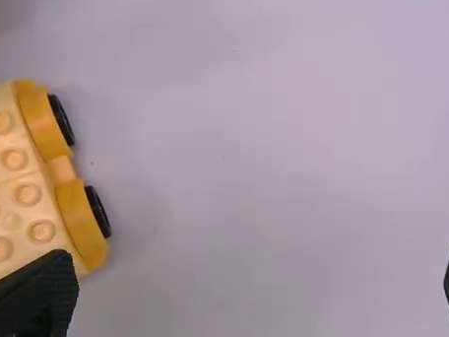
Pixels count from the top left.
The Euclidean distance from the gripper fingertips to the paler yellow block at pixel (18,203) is 112 millimetres.
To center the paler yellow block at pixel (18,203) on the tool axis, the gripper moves 96 millimetres to the left and 21 millimetres down.
